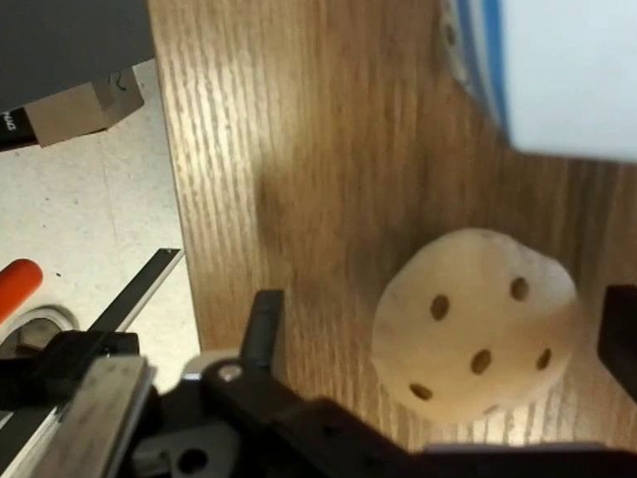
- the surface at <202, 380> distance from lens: 11.3 centimetres
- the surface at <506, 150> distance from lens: 16.3 centimetres
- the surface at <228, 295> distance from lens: 18.9 centimetres
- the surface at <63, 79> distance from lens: 44.3 centimetres
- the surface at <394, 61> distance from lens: 15.6 centimetres
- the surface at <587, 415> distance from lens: 19.5 centimetres
